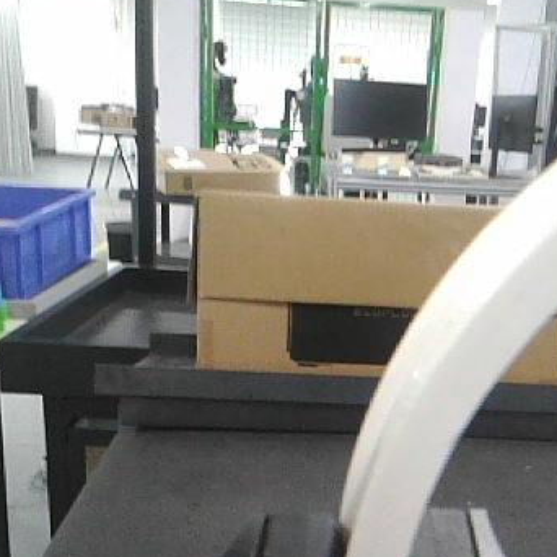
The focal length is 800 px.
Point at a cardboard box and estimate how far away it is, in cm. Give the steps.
Location: (313, 285)
Opposite edges: (337, 373), (346, 200)
Size in the image = √((346 - 337)² + (373 - 200)²) = 173 px
Actual size ≈ 21.6 cm
Depth = focal length × actual size / size in the image = 800 × 21.6 / 173 = 99.9 cm
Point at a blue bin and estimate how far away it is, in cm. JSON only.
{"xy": [17, 236], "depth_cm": 153.7}
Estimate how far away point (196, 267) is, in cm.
102.7
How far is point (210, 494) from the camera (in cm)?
85.9
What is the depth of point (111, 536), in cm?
77.2
